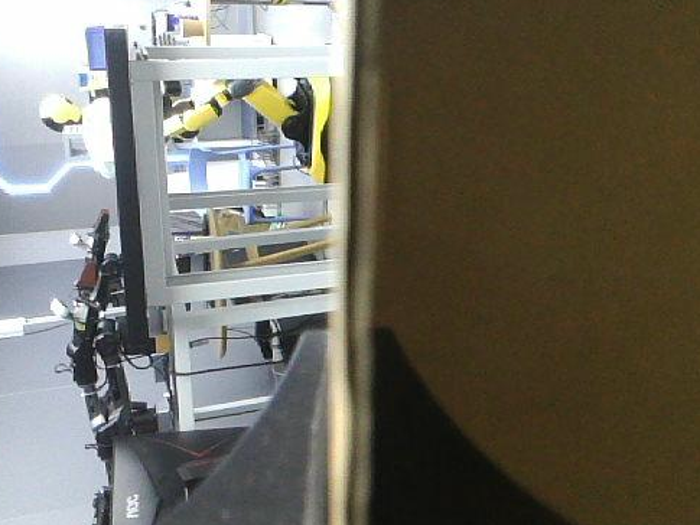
Operator: Work out how far point (87, 449) is from the camera's viewpoint. Round it.
Robot: 9 feet
Operator: What's the straight distance from point (641, 69) over to point (87, 449)? Round it.
Robot: 10 feet
Operator: Camera distance of point (280, 175)? Round it.
Robot: 12 feet
Operator: Depth reading at point (316, 88)? Round it.
Robot: 11 feet
Operator: what is distance of point (217, 447) to the camera
Round it.
Robot: 6 feet
Operator: Which one is more distant from the lens: point (134, 224) or point (256, 483)?
Robot: point (134, 224)
Operator: What's the 3D distance point (280, 175) to point (256, 483)? Round it.
Robot: 12 feet
